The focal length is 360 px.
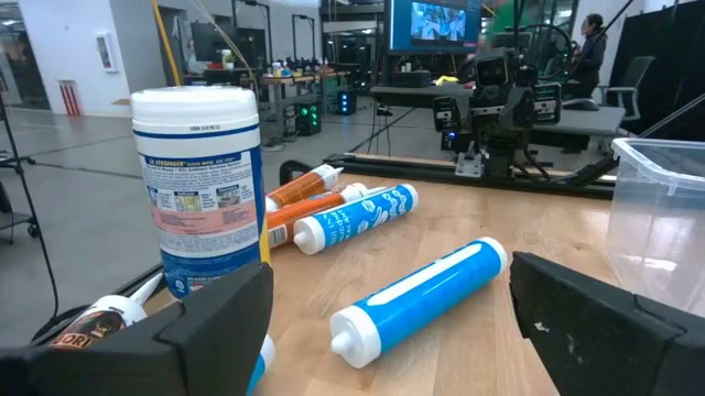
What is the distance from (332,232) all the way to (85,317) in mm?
262

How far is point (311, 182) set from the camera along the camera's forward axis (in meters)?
0.605

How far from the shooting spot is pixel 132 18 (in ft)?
17.373

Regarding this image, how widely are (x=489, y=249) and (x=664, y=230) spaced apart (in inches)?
5.94

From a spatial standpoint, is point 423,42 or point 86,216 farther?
point 86,216

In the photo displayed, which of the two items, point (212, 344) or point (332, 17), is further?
point (332, 17)

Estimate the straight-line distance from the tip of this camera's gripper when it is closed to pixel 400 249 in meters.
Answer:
0.378

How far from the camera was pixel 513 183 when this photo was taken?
27.34 inches

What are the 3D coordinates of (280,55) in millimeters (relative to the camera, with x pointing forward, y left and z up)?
(5415, 1146, 2235)

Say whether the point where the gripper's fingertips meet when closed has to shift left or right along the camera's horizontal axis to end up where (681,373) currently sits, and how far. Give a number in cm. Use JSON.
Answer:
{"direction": "right", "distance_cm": 4.0}

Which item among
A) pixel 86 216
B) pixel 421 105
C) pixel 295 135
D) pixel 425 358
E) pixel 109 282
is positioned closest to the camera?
pixel 425 358

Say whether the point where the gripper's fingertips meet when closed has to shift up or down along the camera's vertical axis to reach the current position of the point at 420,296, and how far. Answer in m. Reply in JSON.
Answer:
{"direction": "down", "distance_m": 0.064}

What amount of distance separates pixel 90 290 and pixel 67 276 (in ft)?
0.776

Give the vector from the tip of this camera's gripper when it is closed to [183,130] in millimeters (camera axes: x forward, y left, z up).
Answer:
(121, 122, 66)

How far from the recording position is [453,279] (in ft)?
1.118

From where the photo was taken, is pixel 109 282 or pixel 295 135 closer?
pixel 109 282

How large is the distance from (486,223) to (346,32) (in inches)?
224.03

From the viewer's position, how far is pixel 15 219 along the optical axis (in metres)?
2.309

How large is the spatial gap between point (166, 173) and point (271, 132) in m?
4.894

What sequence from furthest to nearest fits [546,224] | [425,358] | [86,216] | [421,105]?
[86,216]
[421,105]
[546,224]
[425,358]

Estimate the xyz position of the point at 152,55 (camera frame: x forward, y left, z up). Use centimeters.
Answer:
(561.8, 322.8, 233.3)

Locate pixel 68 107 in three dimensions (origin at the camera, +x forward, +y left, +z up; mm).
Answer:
(5682, 4620, 1530)

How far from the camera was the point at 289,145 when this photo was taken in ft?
14.916

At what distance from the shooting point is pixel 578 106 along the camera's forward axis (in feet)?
4.428

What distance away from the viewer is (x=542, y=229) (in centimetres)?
53.8

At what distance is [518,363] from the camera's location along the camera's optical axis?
0.975 feet

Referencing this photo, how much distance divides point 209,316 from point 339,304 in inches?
12.40
